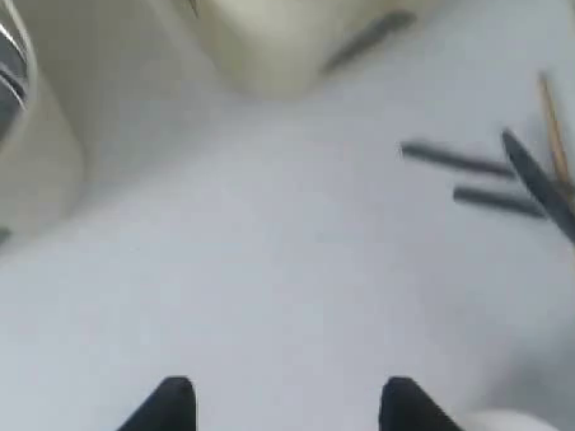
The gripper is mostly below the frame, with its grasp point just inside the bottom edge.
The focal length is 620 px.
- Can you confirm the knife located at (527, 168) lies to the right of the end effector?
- Yes.
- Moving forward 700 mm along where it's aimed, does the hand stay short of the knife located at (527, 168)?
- No.
